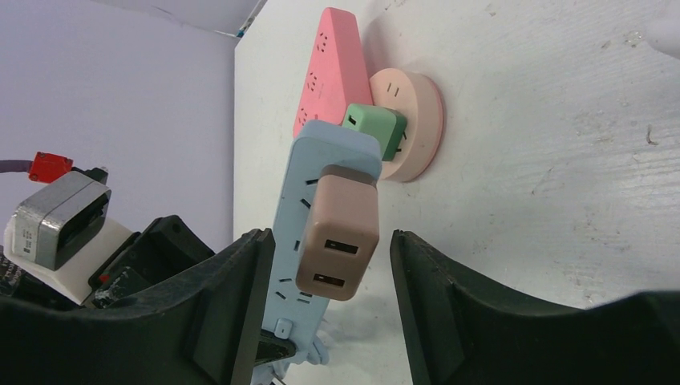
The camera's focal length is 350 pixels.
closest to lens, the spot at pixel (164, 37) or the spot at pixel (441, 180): spot at pixel (441, 180)
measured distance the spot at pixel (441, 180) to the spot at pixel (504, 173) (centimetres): 6
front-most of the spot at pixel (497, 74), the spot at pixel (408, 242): spot at pixel (408, 242)
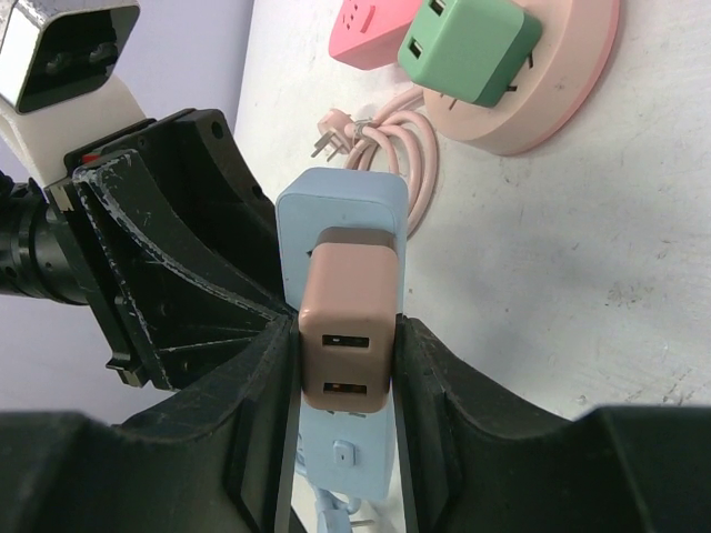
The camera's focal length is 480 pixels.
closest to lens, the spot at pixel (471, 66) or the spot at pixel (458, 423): spot at pixel (458, 423)
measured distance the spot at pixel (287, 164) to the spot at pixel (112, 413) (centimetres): 53
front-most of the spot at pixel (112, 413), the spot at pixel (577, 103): spot at pixel (577, 103)
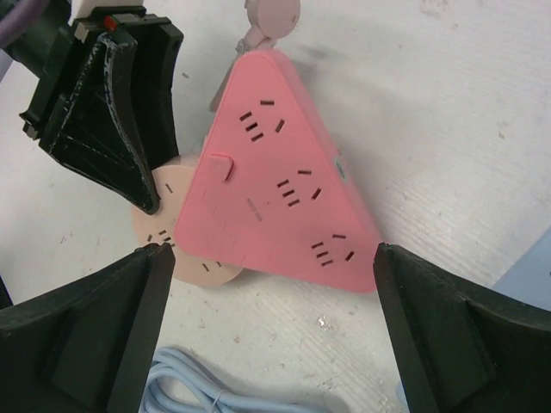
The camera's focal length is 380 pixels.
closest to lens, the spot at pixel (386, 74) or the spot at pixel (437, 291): spot at pixel (437, 291)
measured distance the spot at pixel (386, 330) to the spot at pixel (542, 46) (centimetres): 21
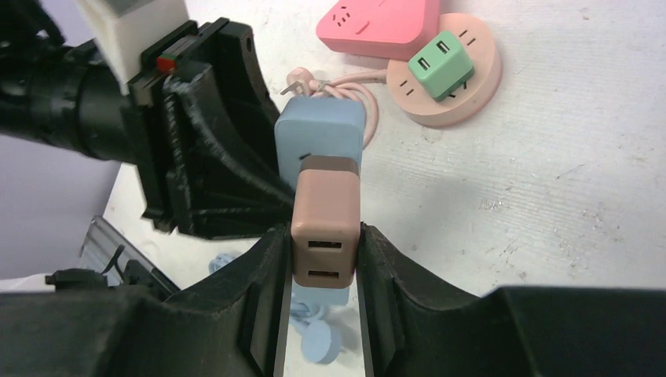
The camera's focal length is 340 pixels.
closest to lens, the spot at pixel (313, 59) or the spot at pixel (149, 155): spot at pixel (149, 155)
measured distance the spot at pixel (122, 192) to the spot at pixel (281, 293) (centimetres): 67
